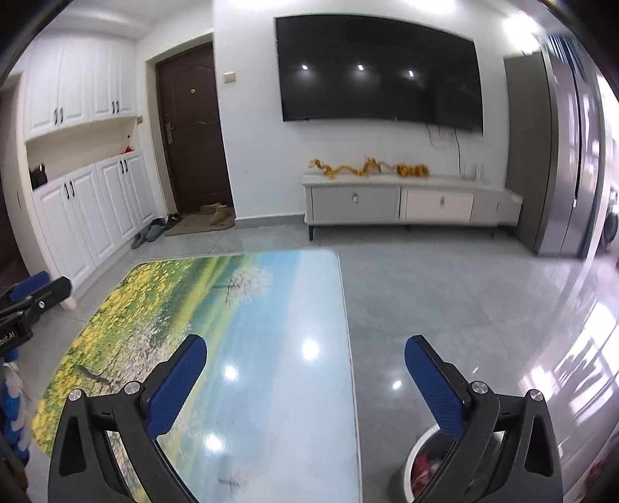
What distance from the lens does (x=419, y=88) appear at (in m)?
1.165

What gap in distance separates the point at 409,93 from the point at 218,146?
1.842 m

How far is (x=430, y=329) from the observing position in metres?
0.879

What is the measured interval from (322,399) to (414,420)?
55.2cm

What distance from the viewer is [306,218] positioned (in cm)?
156.1

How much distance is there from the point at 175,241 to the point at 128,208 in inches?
26.45

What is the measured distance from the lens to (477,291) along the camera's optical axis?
3.391 feet

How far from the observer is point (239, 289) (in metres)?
0.446

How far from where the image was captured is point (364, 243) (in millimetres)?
1534

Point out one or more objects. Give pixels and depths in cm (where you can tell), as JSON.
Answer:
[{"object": "tall grey fridge", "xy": [557, 154]}, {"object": "low TV cabinet", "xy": [410, 201], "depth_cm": 143.8}, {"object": "grey tiled floor", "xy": [445, 301], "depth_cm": 100.6}, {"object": "round white-rimmed trash bin", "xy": [425, 460]}, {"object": "brown door", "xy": [193, 127], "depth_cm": 197.5}]

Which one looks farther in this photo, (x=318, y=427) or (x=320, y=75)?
(x=320, y=75)

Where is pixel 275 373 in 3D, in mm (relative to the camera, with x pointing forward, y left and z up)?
(287, 39, -135)

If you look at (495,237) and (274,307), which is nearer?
(274,307)

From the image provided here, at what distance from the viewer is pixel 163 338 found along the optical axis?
13.57 inches

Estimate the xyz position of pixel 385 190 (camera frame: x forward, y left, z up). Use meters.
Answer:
(1.409, -0.515, 0.509)

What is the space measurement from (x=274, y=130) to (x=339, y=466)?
1.786m

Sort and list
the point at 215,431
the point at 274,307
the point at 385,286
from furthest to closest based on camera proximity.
the point at 385,286, the point at 274,307, the point at 215,431

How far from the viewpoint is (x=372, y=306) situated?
104.0 centimetres
